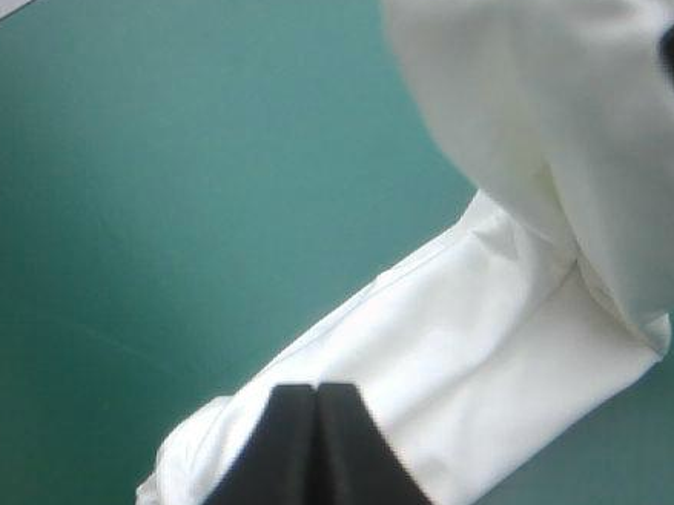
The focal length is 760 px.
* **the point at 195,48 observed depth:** 21 inches
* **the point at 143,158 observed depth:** 20 inches
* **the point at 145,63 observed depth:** 21 inches
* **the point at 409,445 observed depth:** 16 inches
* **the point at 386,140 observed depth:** 19 inches
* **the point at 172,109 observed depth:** 20 inches
